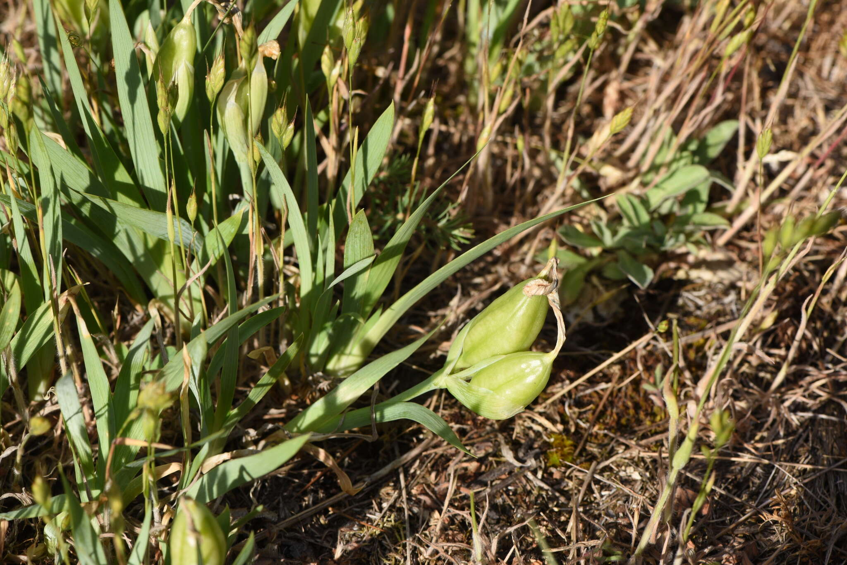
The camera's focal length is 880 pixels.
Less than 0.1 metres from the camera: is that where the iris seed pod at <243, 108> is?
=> no
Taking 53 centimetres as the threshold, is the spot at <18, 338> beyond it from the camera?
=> no
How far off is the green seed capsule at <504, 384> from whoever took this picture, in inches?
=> 14 inches
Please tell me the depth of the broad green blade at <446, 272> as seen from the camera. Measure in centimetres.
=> 36 centimetres
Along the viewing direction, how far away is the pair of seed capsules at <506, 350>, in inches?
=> 14 inches
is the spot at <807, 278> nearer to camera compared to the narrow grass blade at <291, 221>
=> no
